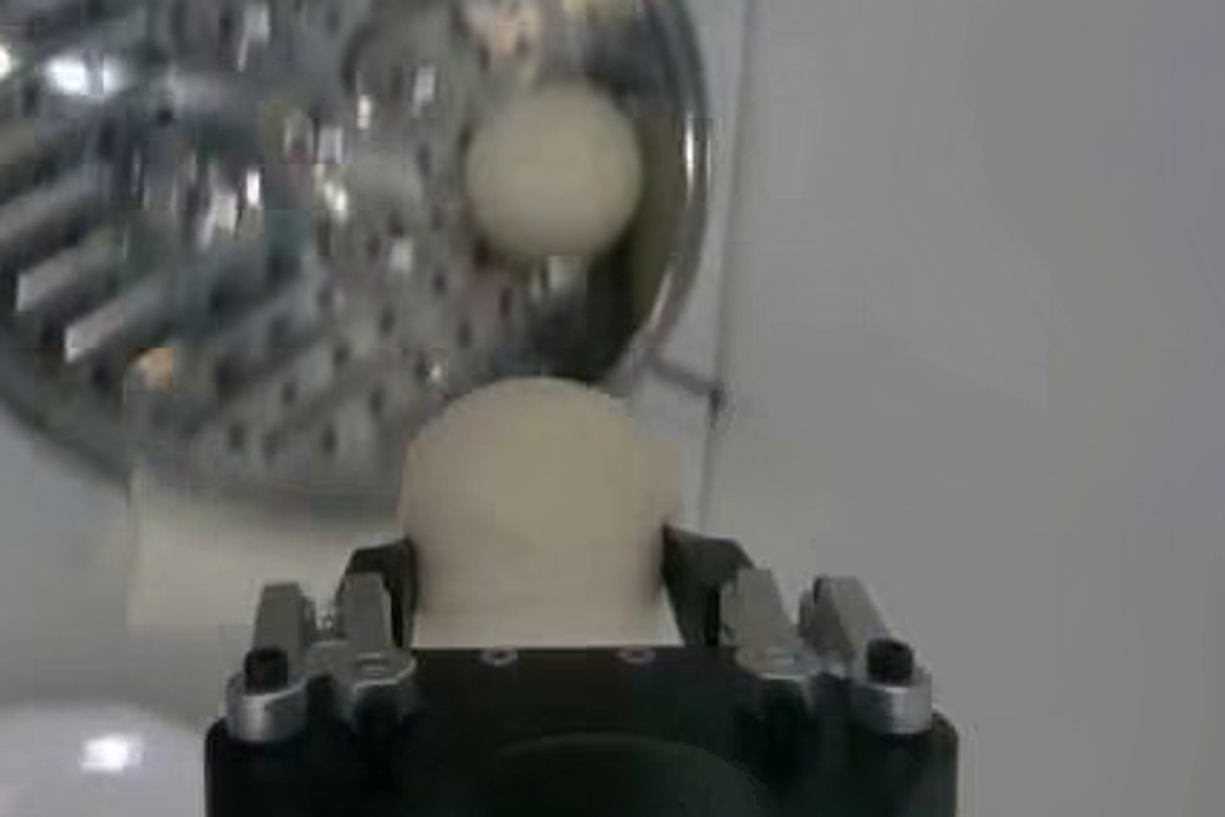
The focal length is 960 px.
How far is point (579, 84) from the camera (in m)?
0.410
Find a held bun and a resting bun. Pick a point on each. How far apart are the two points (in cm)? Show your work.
Held bun: pixel (530, 470), depth ≈ 22.9 cm
Resting bun: pixel (553, 165), depth ≈ 39.0 cm
Difference in the image plane ≈ 10.3 cm
Depth difference = 39.0 − 22.9 = 16.1 cm
Distance = √(difference in the image plane² + depth difference²) = √(10.3² + 16.1²) = 19.1 cm
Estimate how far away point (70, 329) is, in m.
0.326
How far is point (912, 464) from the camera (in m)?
0.503
